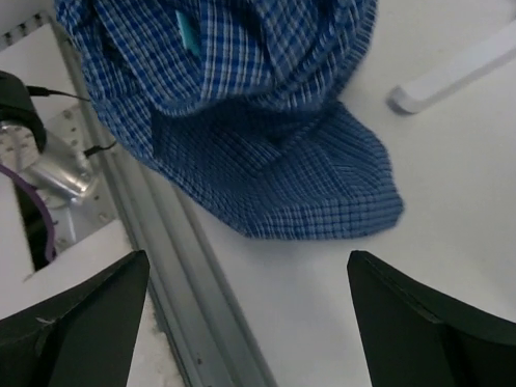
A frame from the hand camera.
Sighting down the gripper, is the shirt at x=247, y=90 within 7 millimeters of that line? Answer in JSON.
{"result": false}

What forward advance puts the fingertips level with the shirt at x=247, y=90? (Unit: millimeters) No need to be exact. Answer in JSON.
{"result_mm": 84}

